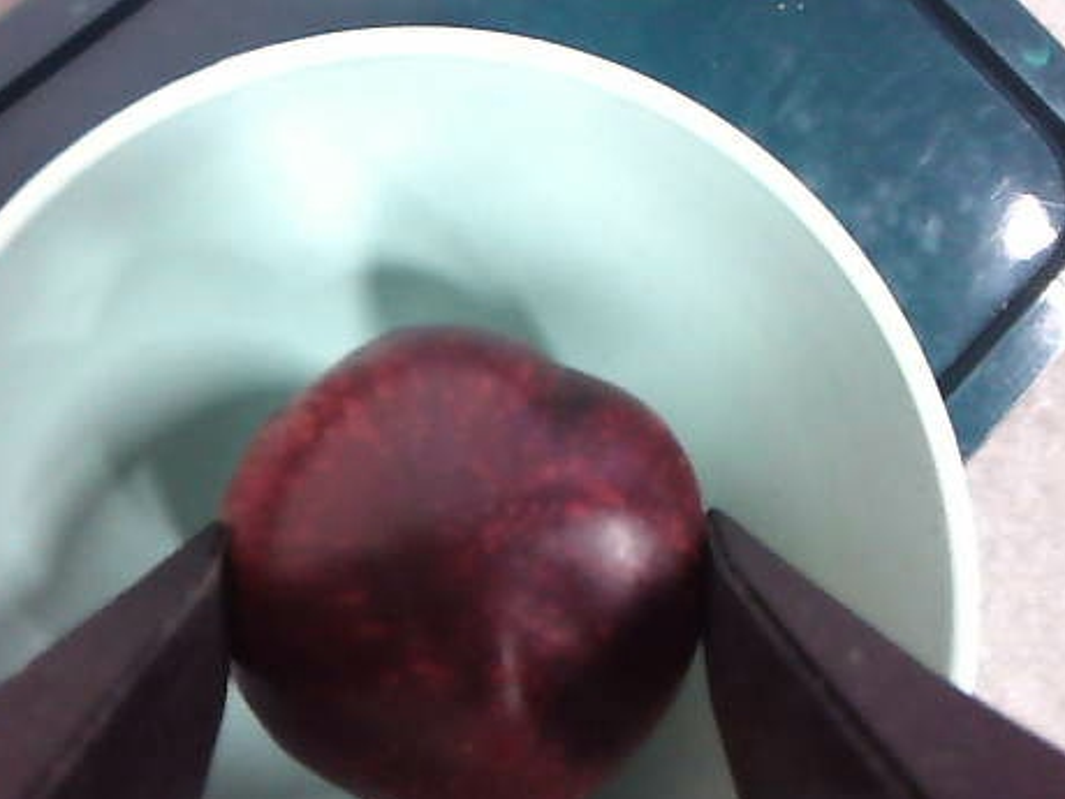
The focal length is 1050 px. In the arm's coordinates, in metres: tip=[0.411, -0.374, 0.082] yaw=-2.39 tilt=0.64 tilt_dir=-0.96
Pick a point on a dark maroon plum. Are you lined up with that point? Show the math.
Dark maroon plum: pixel (468, 644)
Where the gripper would land, going straight down: (479, 548)
Offset right in the image ≈ -0.003 m
Offset up in the image ≈ -0.009 m
Image right, in the arm's axes = (cos(yaw), sin(yaw)) = (cos(-2.39), sin(-2.39)) = (-0.731, -0.683)
Image up, in the arm's axes = (-sin(yaw), cos(yaw)) = (0.683, -0.731)
Move = offset right × image right + offset up × image up = -0.003 × (-0.731, -0.683) + (-0.009) × (0.683, -0.731) = (-0.004, 0.009) m
Target = tip + move = (0.411, -0.374) + (-0.004, 0.009) = (0.407, -0.365) m
Distance to move = √((-0.004)² + 0.009²) = 0.010 m
Lined up (within 0.02 m)? 0.010 < 0.02, so yes
